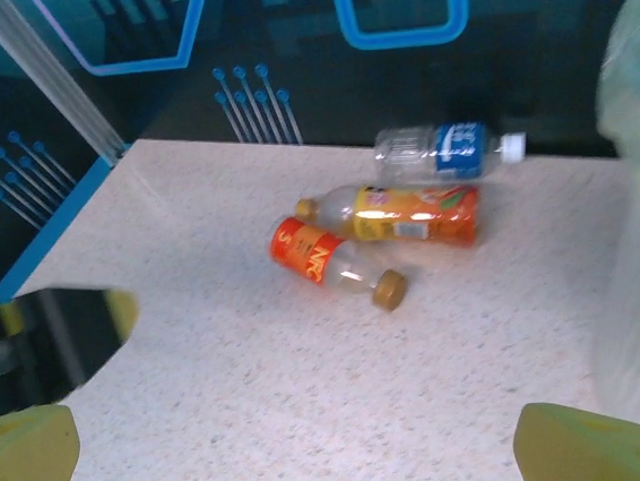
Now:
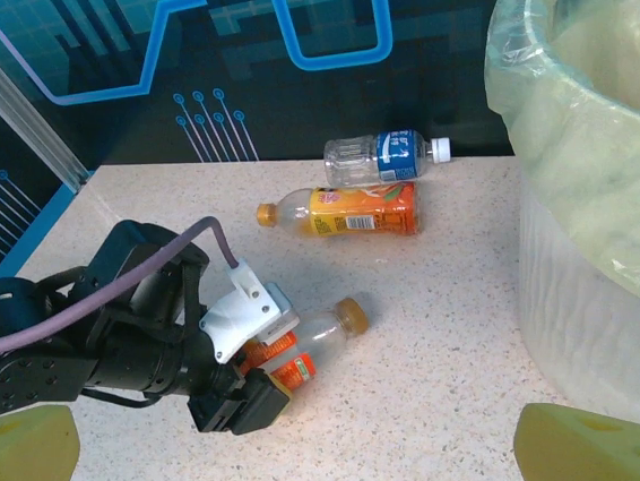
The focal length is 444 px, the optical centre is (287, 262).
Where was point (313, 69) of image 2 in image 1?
[369, 48]
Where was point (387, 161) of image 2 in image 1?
[447, 159]
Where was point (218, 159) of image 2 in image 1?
[258, 140]
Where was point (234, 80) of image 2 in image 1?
[279, 57]
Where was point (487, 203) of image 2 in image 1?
[563, 215]
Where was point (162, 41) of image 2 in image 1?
[201, 10]
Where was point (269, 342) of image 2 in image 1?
moved
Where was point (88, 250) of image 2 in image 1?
[120, 232]
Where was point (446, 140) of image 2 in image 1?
[520, 137]
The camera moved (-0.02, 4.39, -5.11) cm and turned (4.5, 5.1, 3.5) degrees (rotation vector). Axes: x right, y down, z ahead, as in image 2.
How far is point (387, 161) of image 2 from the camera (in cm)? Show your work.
Same point in image 1: (447, 159)
Lens distortion: small
With the camera's turn undone = (447, 159) rotated by (-4.5, -5.1, -3.5) degrees = (396, 189)
Disparity in y = 189 − 161 = 28 px
Pixels from centre = 189 − 262 = -73 px
Depth = (focal length × move down − pixels from centre × move ahead) / disparity = (444 × 4.39 − (-73) × (-5.11)) / 28 = (1949.16 − 373.03) / 28 = 1576.13 / 28 = 56.3 cm
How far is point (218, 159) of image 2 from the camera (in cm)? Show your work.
Same point in image 1: (258, 140)
Lens distortion: small
With the camera's turn undone = (258, 140) rotated by (-4.5, -5.1, -3.5) degrees = (213, 179)
Disparity in y = 179 − 159 = 20 px
Pixels from centre = 179 − 262 = -83 px
Depth = (focal length × move down − pixels from centre × move ahead) / disparity = (444 × 4.39 − (-83) × (-5.11)) / 20 = (1949.16 − 424.13) / 20 = 1525.03 / 20 = 76.3 cm
